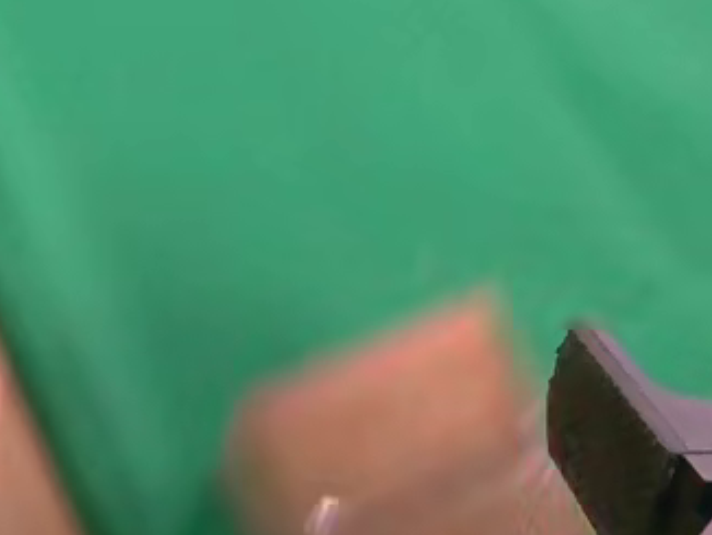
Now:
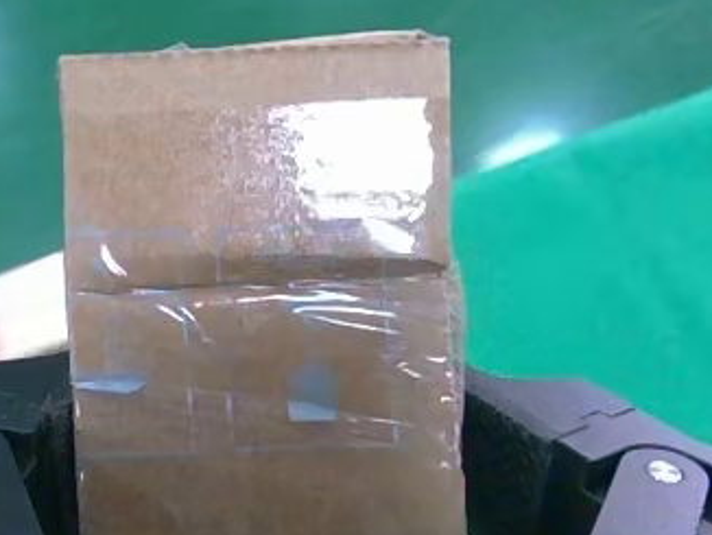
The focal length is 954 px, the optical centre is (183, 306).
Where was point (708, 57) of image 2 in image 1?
out of view
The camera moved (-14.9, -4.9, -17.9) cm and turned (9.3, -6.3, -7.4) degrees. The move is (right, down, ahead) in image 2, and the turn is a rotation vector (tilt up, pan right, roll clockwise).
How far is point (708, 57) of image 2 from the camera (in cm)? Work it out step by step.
Match in image 1: out of view, so can't triangulate
Depth by eye ~ 66.9 cm
